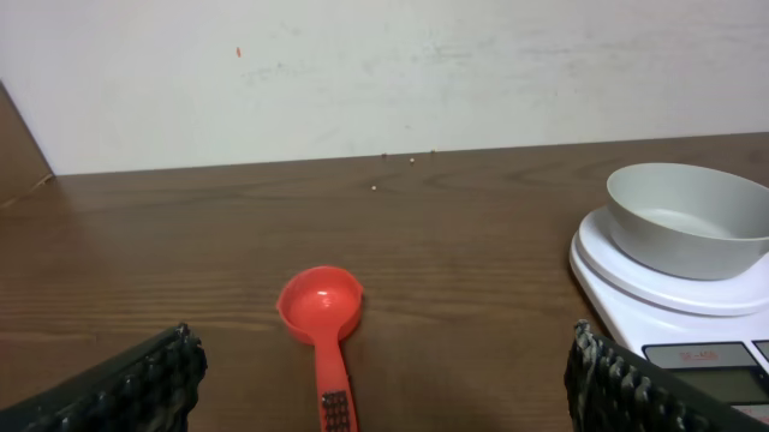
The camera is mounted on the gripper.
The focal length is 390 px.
Prompt: Whether the scale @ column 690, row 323 is to the gripper's right. Answer yes or no.
Response: yes

Prompt: Does the red scoop appear on the left or right relative to the tool tip?
Response: left

Prompt: Would the gripper still be short of the red scoop after advancing 0.4 meters in the direction it points? Answer yes or no.
Response: no

Prompt: How far ahead of your fingertips is the scale, counting only the way the gripper faces?
Response: 0.136 meters

